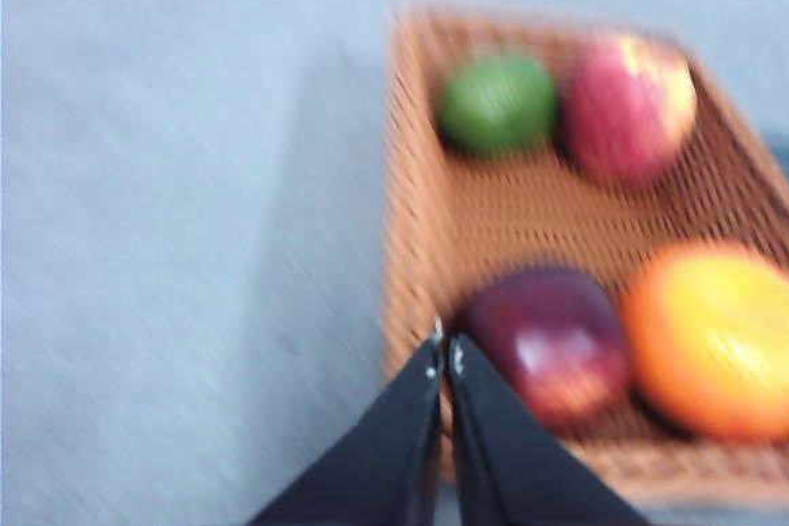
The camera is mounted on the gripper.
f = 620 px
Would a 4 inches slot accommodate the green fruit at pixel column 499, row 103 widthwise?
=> Yes
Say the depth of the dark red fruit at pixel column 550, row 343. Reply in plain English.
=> Measured from the camera, the dark red fruit at pixel column 550, row 343 is 8.0 inches away.
